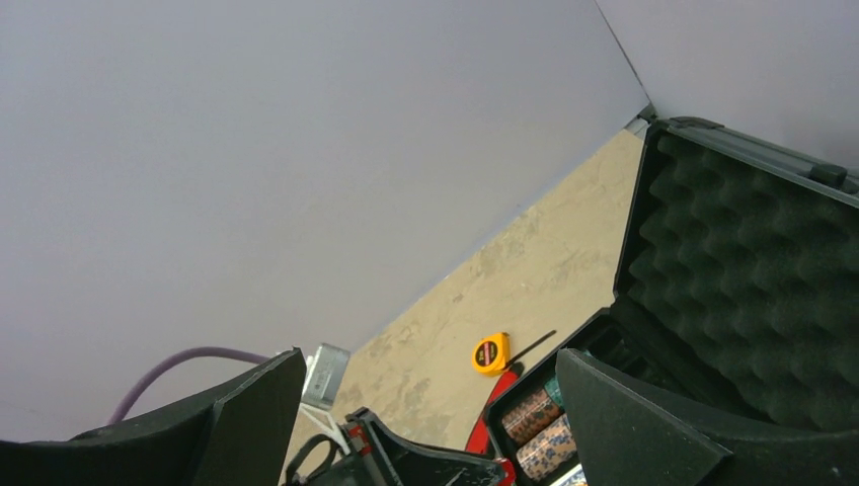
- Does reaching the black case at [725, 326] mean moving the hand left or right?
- Right
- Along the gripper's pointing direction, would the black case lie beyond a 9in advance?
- No
